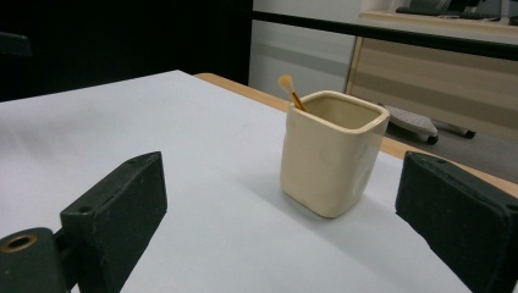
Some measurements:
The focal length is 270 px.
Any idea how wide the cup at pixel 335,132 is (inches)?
3.7 in

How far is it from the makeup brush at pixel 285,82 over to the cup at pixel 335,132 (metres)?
That's roughly 0.063 m.

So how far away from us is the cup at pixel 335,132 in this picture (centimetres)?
Approximately 22.2 cm.

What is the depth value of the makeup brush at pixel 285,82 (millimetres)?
238 mm or so.

